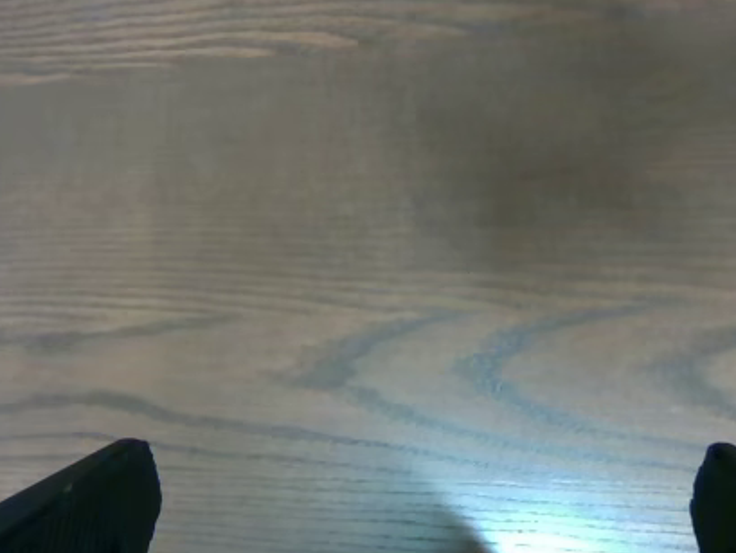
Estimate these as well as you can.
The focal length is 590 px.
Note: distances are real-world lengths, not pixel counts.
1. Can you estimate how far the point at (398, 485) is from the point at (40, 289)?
around 28.4 centimeters
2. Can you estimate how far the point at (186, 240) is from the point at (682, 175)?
around 31.5 centimeters
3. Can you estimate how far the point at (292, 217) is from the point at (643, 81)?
around 23.3 centimeters
